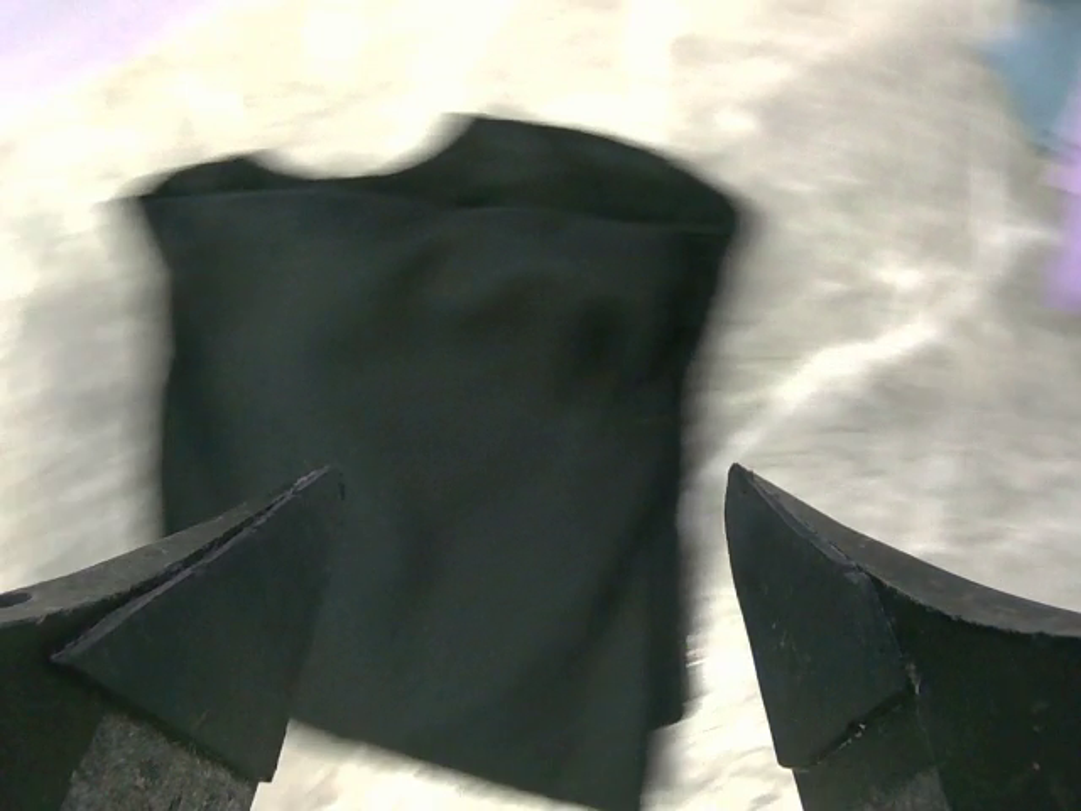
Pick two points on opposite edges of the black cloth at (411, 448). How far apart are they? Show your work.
Physical size ≈ 25.7 cm
Opposite edges: (380, 745), (443, 147)
Apparent size = √((443 − 380)² + (745 − 147)²) = 601 px
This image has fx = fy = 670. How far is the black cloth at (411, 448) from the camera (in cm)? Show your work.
Distance from the camera = focal length × physical size / apparent size = 670 × 25.7 / 601 = 28.7 cm
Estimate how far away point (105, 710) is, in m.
0.073
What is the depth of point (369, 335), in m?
0.287
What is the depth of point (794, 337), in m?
0.229
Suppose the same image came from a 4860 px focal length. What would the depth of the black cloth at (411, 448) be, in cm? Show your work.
Distance from the camera = focal length × physical size / apparent size = 4860 × 25.7 / 601 = 207.8 cm
